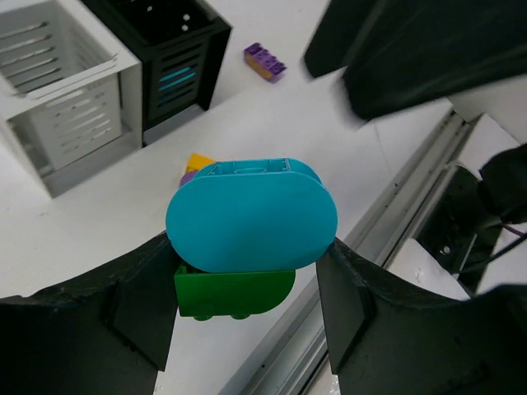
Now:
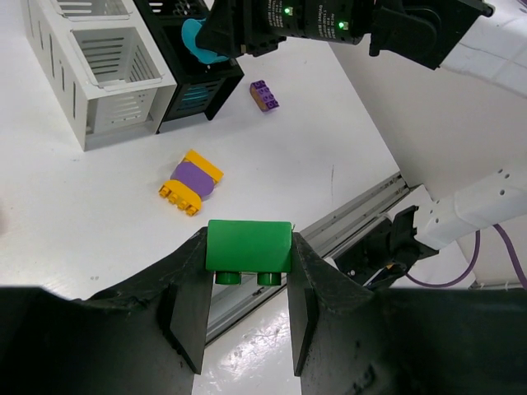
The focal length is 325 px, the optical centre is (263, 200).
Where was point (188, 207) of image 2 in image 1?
hidden
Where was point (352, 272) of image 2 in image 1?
[446, 249]
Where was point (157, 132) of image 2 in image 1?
[143, 144]
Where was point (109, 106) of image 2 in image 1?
[56, 124]
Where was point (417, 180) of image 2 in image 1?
[477, 110]
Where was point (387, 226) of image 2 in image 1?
[465, 177]
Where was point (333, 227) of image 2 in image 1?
[398, 198]
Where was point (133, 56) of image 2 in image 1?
[73, 47]
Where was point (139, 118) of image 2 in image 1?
[112, 132]
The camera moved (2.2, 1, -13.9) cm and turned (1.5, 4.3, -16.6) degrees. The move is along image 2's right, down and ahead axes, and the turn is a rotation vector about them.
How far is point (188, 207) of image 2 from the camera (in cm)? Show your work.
Same point in image 1: hidden, so can't triangulate
Depth by eye ~ 47.7 cm
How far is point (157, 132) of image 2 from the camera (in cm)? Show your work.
Same point in image 1: (143, 144)
Lens distortion: small
With the camera's turn undone = (143, 144) rotated by (-1.5, -4.3, 16.6) degrees = (136, 115)
Shift in x = 136 - 157 = -21 px
Pixels from centre = 136 - 263 = -127 px
Depth = (focal length * move right - pixels from centre * move ahead) / shift = (325 * 2.2 - (-127) * (-13.9)) / (-21) = (715 - 1765.3) / (-21) = -1050.3 / (-21) = 50.0 cm
